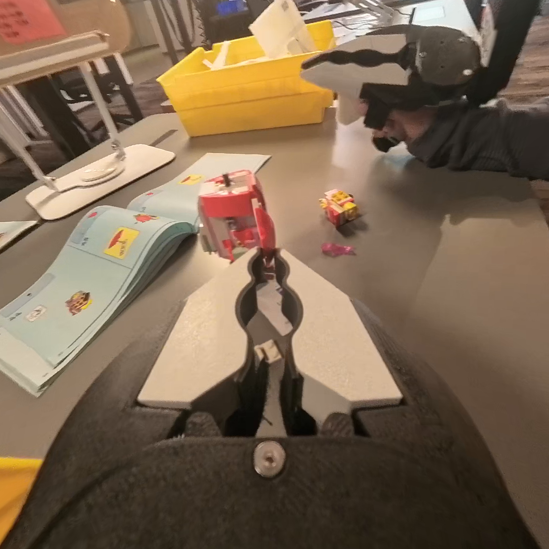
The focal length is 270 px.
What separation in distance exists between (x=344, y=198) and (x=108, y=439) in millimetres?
264

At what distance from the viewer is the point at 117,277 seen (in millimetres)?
251

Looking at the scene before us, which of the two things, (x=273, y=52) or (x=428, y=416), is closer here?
(x=428, y=416)

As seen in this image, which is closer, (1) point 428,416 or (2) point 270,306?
(1) point 428,416

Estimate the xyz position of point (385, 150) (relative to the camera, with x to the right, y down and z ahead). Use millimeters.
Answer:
(142, -160, 346)

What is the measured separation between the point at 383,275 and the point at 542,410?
11.8 centimetres

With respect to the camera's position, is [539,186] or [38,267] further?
[539,186]

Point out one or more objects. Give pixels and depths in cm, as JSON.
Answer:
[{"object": "grey table", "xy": [436, 269], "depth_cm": 21.5}, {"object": "red-and-white brick model", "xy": [230, 208], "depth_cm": 17.9}]

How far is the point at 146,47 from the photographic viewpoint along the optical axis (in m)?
4.963

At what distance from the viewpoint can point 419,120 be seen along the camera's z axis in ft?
0.932

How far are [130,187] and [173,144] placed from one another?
0.158m

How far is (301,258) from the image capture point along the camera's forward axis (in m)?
0.247

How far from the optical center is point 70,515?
0.043m

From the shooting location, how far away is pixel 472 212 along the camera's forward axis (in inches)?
10.00

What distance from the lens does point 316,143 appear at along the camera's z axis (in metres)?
0.417

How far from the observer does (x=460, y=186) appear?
0.284m

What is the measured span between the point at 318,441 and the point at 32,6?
0.567 m

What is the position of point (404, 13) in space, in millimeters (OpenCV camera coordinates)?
(504, -1014, 1052)
